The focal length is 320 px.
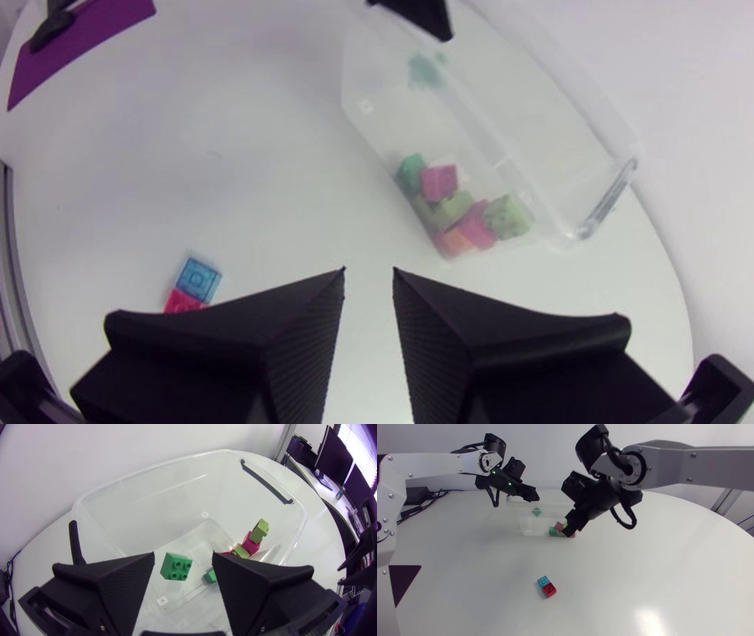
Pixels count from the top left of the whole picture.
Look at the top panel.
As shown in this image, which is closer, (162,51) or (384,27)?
(384,27)

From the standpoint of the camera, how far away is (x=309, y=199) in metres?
0.32

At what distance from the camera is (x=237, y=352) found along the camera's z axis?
0.04 meters

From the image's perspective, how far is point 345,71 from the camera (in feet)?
1.02

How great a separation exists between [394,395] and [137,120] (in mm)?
422

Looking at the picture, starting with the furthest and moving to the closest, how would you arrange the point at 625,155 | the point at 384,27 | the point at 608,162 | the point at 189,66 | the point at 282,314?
the point at 189,66, the point at 608,162, the point at 625,155, the point at 384,27, the point at 282,314

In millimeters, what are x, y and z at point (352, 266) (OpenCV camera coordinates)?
(-23, 52, 303)

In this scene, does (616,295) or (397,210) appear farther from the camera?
(616,295)

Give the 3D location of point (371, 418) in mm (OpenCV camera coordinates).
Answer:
(-4, 193, 252)

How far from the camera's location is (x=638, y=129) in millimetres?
412

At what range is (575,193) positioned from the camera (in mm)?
289

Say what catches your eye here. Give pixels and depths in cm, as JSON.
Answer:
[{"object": "green brick", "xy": [426, 68], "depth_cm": 18.3}, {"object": "red brick", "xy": [177, 301], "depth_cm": 23.0}, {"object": "container", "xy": [575, 131], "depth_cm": 27.5}, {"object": "blue brick", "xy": [199, 275], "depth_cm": 24.7}]

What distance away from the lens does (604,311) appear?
353 mm

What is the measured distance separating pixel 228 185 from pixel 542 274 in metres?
0.37

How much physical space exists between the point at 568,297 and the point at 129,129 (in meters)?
0.59

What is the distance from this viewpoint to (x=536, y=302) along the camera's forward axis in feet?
1.09

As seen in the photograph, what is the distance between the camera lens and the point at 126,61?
323 mm

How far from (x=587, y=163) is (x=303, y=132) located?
31.2 centimetres
